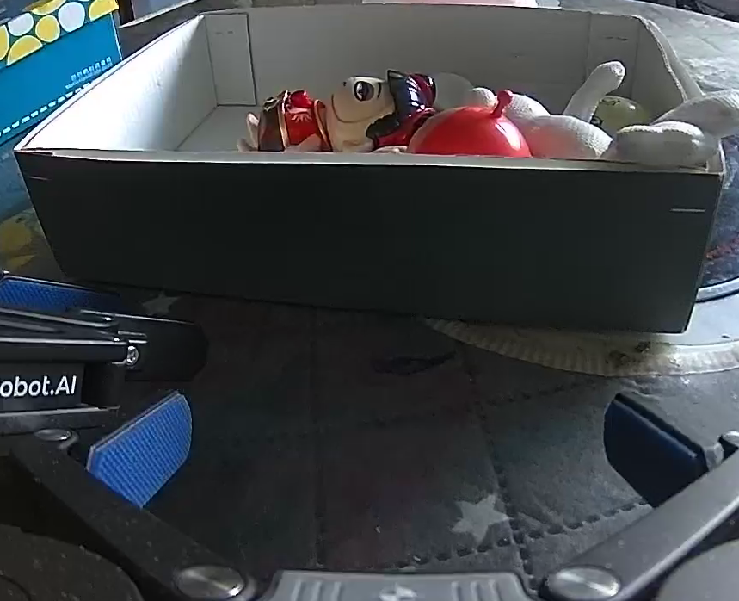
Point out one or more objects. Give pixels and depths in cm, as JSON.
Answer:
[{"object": "red round toy", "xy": [471, 137], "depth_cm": 21.8}]

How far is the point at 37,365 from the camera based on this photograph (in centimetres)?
11.0

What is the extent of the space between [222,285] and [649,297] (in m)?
0.167

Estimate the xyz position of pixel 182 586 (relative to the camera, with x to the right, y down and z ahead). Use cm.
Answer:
(-1.9, 3.0, 6.0)

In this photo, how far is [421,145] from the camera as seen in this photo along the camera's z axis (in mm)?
224

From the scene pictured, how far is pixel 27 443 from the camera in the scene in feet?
0.277

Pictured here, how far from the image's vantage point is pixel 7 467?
0.269 feet

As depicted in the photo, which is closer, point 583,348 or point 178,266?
point 583,348

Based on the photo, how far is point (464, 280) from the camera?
0.751 ft

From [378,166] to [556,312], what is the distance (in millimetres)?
86

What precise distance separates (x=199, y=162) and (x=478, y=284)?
0.109 meters

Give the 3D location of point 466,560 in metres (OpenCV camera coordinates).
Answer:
(0.027, 0.074, 0.171)

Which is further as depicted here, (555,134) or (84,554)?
(555,134)

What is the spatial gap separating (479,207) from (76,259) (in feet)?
0.608

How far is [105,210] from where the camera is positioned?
247 mm

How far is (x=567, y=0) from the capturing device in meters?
0.586

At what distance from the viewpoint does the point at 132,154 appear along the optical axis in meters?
0.229
